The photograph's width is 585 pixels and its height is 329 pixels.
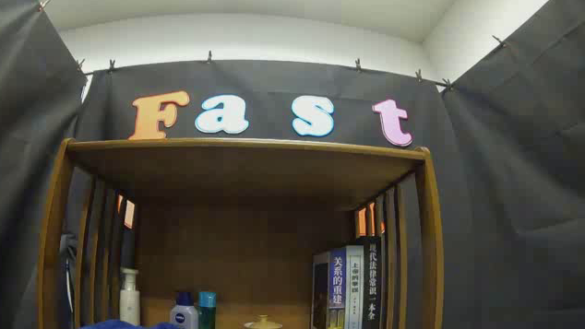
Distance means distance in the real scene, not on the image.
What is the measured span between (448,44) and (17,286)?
300.0cm

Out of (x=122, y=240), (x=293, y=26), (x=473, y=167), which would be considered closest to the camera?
(x=122, y=240)

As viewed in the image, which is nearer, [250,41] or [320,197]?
[320,197]

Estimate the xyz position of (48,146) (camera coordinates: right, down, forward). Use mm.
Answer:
(-1085, -167, 1049)

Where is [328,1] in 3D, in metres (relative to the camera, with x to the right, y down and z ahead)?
(0.319, -1.536, 2.089)

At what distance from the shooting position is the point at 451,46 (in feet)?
6.291

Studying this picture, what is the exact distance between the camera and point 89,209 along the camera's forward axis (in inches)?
18.11

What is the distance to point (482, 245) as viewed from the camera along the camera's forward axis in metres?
1.147

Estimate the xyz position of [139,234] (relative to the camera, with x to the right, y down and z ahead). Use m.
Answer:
(-0.394, 0.195, 0.688)

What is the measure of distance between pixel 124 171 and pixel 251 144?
0.259 metres

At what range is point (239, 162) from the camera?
480 mm

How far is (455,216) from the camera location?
1302mm

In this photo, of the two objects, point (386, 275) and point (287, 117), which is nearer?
point (386, 275)

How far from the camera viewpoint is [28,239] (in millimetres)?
794

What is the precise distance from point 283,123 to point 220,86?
0.441 metres

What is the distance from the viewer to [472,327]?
0.968m

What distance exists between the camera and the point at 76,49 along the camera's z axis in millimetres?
1877

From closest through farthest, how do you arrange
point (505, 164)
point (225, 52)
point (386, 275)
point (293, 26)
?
point (386, 275)
point (505, 164)
point (225, 52)
point (293, 26)

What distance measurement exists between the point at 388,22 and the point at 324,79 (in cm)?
120.4

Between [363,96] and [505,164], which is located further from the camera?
[363,96]

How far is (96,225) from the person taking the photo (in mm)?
485

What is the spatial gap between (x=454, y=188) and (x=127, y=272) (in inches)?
57.45

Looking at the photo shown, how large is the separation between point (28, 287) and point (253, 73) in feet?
5.407
